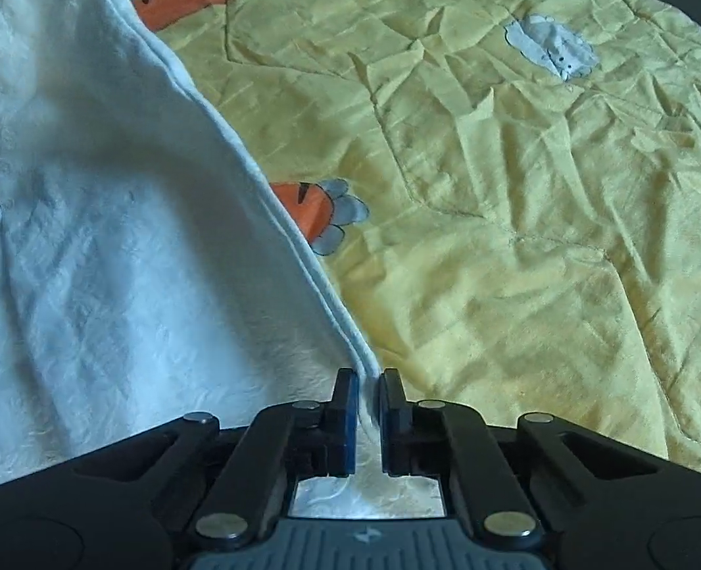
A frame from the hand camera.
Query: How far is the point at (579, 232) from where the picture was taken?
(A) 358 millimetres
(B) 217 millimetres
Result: B
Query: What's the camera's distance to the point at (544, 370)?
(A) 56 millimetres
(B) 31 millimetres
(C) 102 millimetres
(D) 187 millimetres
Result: D
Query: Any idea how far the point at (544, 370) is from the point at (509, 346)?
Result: 18 millimetres
